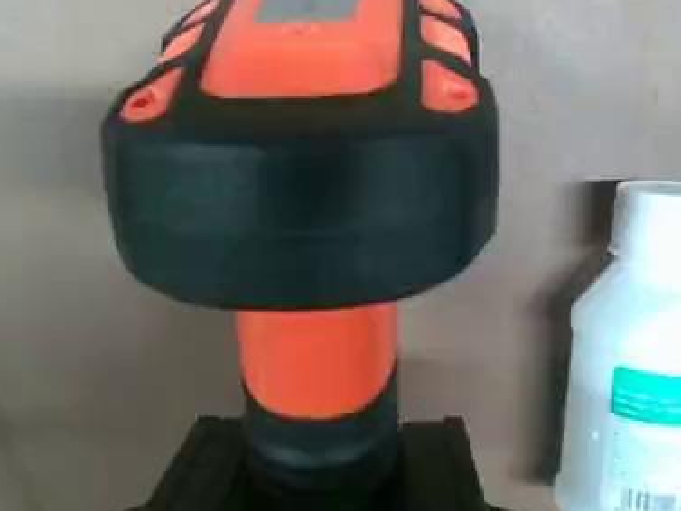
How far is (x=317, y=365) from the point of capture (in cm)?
10.6

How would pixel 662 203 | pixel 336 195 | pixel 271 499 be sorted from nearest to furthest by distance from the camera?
pixel 336 195, pixel 271 499, pixel 662 203

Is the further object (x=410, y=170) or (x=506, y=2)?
(x=506, y=2)

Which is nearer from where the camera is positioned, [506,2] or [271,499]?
[271,499]

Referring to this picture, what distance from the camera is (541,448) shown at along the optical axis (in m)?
0.229

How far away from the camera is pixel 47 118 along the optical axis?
210 millimetres

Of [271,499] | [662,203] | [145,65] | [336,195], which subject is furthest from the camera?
[145,65]

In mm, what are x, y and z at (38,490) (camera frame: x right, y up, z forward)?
(-102, -80, 244)

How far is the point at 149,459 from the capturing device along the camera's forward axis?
0.782 feet

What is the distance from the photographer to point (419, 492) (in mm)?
117

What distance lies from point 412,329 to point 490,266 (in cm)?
3.1

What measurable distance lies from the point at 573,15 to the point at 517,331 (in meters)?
0.096

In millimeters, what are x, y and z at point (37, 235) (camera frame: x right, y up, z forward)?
(-94, 6, 220)

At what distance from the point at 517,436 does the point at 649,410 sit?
57mm

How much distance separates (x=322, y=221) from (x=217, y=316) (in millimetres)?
147

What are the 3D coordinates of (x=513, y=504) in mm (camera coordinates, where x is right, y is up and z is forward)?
(59, -84, 235)

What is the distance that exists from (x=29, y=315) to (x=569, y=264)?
17.1 cm

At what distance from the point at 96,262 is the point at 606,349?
153mm

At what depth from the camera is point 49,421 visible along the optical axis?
0.237m

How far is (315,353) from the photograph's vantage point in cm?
10.5

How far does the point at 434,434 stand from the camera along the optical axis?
13.5 centimetres

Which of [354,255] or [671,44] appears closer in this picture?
[354,255]

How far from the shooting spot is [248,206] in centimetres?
8.3
